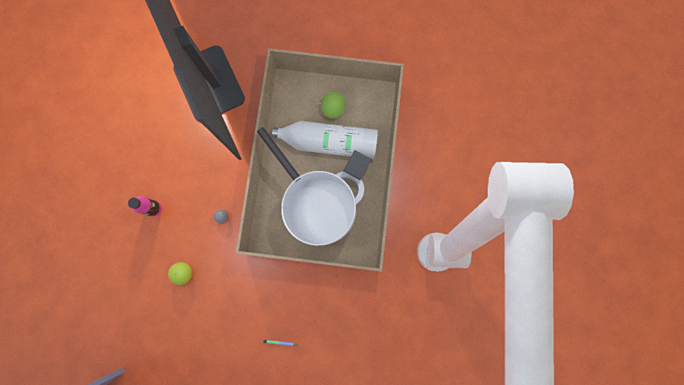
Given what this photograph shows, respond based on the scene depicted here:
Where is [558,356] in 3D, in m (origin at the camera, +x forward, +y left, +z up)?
(1.237, -0.625, -0.473)

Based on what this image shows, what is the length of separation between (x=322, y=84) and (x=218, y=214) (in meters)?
0.52

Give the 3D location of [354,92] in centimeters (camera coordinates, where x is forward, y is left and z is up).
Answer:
(136.0, -4.0, 31.8)

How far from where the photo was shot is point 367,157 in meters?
1.24

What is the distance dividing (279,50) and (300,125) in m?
0.23

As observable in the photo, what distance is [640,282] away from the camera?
1.27 meters

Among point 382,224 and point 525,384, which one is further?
point 382,224

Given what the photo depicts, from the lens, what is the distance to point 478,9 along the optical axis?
55.42 inches

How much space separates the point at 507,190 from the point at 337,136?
70.3 cm

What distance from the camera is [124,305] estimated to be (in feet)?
4.13

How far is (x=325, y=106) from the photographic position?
1.28 meters

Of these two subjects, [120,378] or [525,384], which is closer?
[525,384]

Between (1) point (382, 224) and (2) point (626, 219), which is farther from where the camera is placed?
(2) point (626, 219)

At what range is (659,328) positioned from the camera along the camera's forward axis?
124.9 centimetres

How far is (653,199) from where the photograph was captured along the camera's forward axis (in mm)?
1309

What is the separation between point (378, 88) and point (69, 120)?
977 mm

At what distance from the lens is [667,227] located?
1.30 metres

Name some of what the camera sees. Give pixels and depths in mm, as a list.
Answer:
- ball (221, 216): 1258 mm
- pot (314, 202): 1261 mm
- bottle (145, 206): 1204 mm
- monitor (198, 73): 1189 mm
